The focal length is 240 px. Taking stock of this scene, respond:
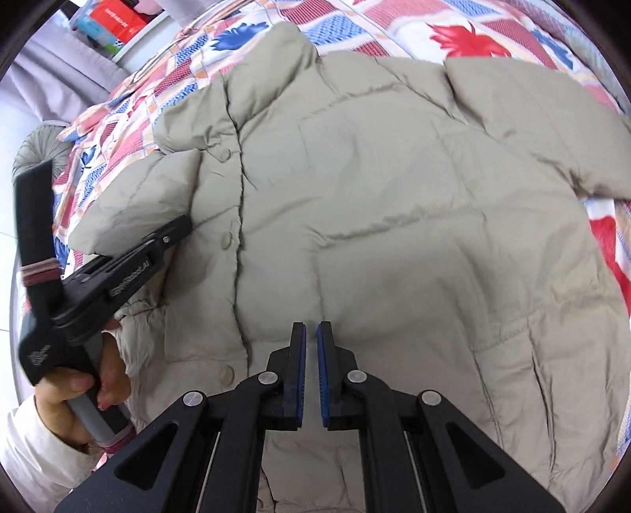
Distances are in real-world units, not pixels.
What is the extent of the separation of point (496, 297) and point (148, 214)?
0.924 ft

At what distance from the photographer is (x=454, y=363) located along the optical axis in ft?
0.33

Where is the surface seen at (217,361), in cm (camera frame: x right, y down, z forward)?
(-6.4, 6.4, 15.3)

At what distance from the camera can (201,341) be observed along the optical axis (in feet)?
0.52

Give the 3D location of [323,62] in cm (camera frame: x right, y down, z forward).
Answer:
(1.5, -20.2, 17.3)

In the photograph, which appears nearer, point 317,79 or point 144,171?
point 317,79

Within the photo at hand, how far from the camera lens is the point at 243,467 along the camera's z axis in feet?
0.12

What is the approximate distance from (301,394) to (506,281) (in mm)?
112

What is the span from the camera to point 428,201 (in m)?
0.12

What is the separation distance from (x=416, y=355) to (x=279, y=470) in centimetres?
11.0

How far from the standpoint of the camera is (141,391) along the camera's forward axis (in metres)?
0.17

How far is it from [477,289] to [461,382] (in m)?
0.05

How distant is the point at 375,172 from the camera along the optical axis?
14.1 centimetres

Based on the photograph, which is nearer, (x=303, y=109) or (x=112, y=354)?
(x=112, y=354)

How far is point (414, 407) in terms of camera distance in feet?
0.20

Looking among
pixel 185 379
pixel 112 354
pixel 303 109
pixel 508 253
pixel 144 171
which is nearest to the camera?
pixel 508 253

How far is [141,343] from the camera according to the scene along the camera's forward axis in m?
0.18

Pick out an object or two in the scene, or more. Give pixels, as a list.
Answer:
- round green cushion (35,154)
